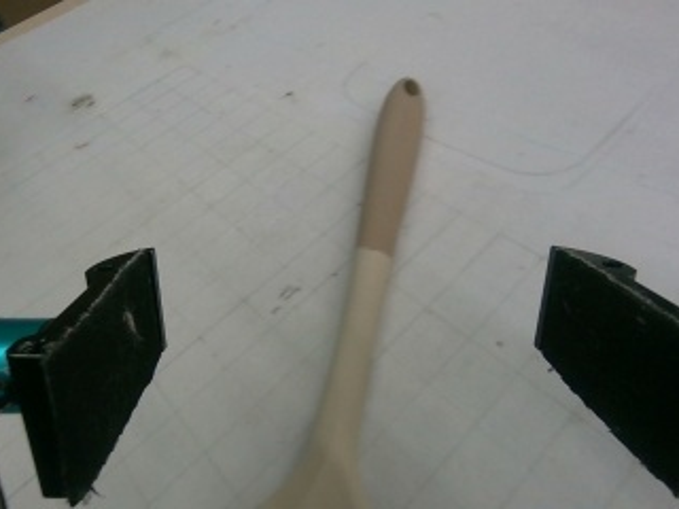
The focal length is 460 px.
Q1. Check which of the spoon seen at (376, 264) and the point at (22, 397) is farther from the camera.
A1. the spoon seen at (376, 264)

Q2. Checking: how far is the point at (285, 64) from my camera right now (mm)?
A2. 306 mm

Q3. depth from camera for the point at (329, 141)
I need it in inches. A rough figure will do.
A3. 10 in

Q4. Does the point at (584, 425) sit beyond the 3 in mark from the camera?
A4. yes

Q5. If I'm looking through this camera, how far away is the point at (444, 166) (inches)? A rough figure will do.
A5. 9 in

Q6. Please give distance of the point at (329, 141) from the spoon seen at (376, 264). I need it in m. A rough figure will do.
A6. 0.09 m

